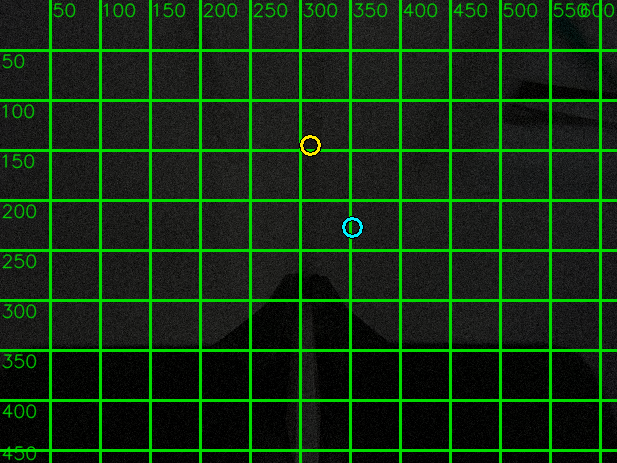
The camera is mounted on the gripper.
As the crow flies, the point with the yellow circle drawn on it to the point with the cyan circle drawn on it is 7.1 cm.
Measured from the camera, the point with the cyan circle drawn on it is 26.2 cm away.
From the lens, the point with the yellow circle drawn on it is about 21.7 cm away.
